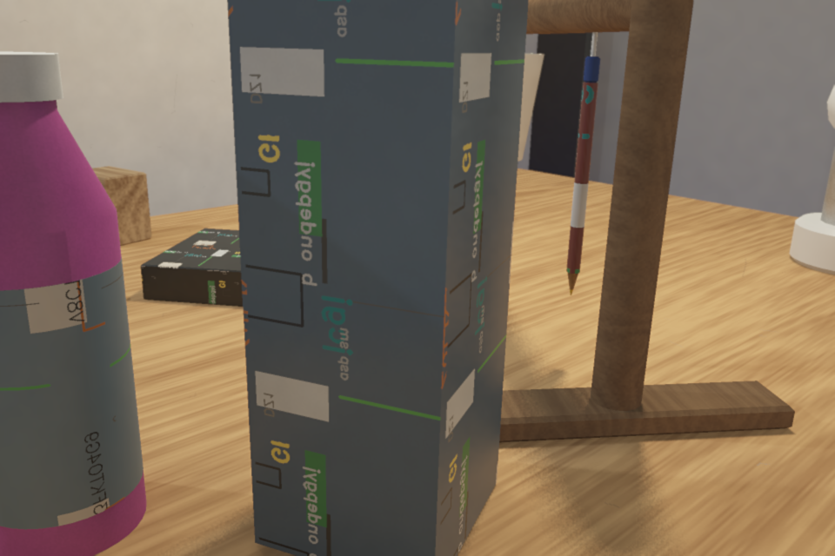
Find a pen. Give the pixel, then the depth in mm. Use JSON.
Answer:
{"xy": [582, 168], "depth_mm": 370}

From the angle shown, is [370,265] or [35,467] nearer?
[370,265]

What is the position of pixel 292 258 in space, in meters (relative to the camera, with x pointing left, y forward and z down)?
(0.036, 0.215, -0.006)

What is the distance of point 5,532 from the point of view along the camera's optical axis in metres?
0.237

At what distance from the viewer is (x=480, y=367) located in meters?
0.244

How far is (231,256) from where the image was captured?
499 millimetres

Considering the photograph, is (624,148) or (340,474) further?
(624,148)

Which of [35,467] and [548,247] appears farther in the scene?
[548,247]

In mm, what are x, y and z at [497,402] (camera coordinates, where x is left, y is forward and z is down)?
(-30, 275, 47)

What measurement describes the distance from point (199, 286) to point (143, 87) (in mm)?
477

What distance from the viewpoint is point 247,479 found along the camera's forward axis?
0.954 feet

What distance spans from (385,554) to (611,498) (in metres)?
0.100

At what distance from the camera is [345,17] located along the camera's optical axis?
7.41 inches

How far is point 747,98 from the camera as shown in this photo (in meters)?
2.621

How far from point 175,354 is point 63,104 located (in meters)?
0.525

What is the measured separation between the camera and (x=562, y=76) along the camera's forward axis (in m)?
2.903

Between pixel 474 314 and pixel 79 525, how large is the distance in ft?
0.480

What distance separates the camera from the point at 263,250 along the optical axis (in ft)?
0.715
